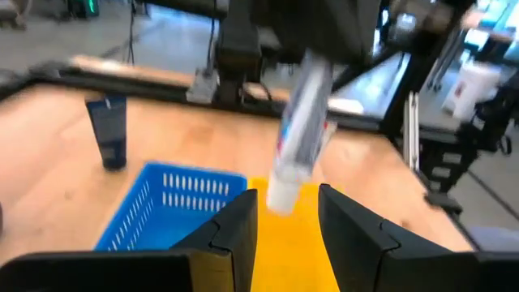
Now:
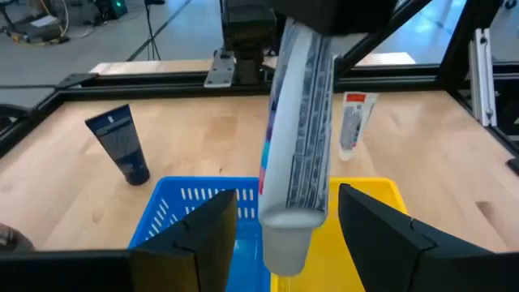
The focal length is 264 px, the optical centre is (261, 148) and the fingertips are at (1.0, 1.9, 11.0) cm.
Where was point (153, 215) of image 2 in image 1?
[135, 196]
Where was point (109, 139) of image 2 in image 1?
[103, 122]
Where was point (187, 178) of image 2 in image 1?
[172, 165]
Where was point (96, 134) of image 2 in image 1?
[91, 115]
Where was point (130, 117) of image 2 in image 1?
[125, 106]
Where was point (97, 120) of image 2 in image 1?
[95, 102]
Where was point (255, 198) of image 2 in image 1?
[229, 192]
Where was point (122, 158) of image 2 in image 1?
[109, 142]
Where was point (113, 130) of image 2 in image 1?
[109, 114]
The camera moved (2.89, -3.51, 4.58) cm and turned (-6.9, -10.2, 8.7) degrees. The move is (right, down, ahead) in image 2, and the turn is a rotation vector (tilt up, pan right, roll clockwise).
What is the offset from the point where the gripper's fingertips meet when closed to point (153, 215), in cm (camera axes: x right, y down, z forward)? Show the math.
Match in image 1: (135, 196)
Lens distortion: small
With the camera's turn undone = (135, 196) rotated by (6.9, 10.2, -8.7) degrees = (196, 175)
Parallax in x = 196 - 153 = 43 px
Pixels from centre = 196 - 261 = -65 px
Depth = (focal length · move right - pixels from centre · move ahead) / parallax = (264 · 2.89 - (-65) · 4.58) / 43 = (762.96 - (-297.7)) / 43 = 1060.66 / 43 = 24.7 cm
Right of the camera = (x - centre x) · depth / focal length = (153 - 261) · 24.7 / 264 = -10.1 cm
Down from the camera = (y - centre y) · depth / focal length = (215 - 148) · 24.7 / 264 = 6.3 cm
From the fingertips = (right, down, depth) - fingertips = (-10.1, 6.3, 24.7) - (1.0, 1.9, 11.0) = (-11.1, 4.4, 13.7) cm
Would closing now pinch that exact spot? no
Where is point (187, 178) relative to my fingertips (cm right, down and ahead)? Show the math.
Match in image 1: (172, 165)
Lens distortion: small
With the camera's turn undone = (172, 165) rotated by (6.9, 10.2, -8.7) degrees = (223, 142)
Parallax in x = 223 - 187 = 36 px
Pixels from centre = 223 - 261 = -38 px
Depth = (focal length · move right - pixels from centre · move ahead) / parallax = (264 · 2.89 - (-38) · 4.58) / 36 = (762.96 - (-174.04)) / 36 = 937 / 36 = 26.0 cm
Right of the camera = (x - centre x) · depth / focal length = (187 - 261) · 26.0 / 264 = -7.3 cm
Down from the camera = (y - centre y) · depth / focal length = (178 - 148) · 26.0 / 264 = 3.0 cm
From the fingertips = (right, down, depth) - fingertips = (-7.3, 3.0, 26.0) - (1.0, 1.9, 11.0) = (-8.3, 1.1, 15.0) cm
Would closing now pinch that exact spot? no
